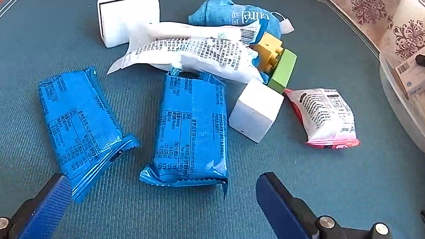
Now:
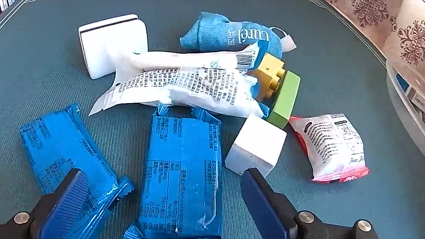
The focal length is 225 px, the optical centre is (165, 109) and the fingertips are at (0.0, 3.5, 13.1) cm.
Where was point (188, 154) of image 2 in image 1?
[198, 107]
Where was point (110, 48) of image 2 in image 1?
[126, 19]
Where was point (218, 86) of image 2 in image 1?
[224, 53]
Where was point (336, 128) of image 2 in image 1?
[328, 100]
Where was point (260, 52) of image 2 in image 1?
[261, 30]
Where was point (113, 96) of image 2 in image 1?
[131, 57]
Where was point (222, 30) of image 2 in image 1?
[227, 11]
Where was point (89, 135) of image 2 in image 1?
[102, 93]
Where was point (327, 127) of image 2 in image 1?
[320, 98]
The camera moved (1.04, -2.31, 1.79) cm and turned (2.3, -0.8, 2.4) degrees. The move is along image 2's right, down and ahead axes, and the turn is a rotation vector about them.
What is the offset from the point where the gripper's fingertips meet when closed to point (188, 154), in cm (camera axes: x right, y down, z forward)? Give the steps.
In image 1: (198, 107)
Lens distortion: small
Corrected for the turn = (198, 107) rotated by (-2.3, 0.8, -2.4) degrees = (201, 115)
Parallax in y = 115 - 154 = -39 px
Pixels from centre = 115 - 109 = 6 px
Depth = (focal length * move down - pixels from centre * move ahead) / parallax = (225 * (-2.31) - 6 * 1.79) / (-39) = (-519.75 - 10.74) / (-39) = -530.49 / (-39) = 13.6 cm
Right of the camera = (x - centre x) * depth / focal length = (188 - 165) * 13.6 / 225 = 1.4 cm
Down from the camera = (y - centre y) * depth / focal length = (154 - 109) * 13.6 / 225 = 2.7 cm
From the fingertips = (right, down, depth) - fingertips = (1.4, 2.7, 13.6) - (0.0, 3.5, 13.1) = (1.4, -0.8, 0.5) cm
Would the fingertips close on that exact spot? maybe
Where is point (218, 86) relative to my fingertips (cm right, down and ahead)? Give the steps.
In image 1: (224, 53)
Lens distortion: too large to triangulate
Depth by eye ~ 14.9 cm
Right of the camera = (x - centre x) * depth / focal length = (218 - 165) * 14.9 / 225 = 3.5 cm
Down from the camera = (y - centre y) * depth / focal length = (86 - 109) * 14.9 / 225 = -1.5 cm
From the fingertips = (right, down, depth) - fingertips = (3.5, -1.5, 14.9) - (0.0, 3.5, 13.1) = (3.5, -5.0, 1.8) cm
Would the fingertips close on that exact spot? no
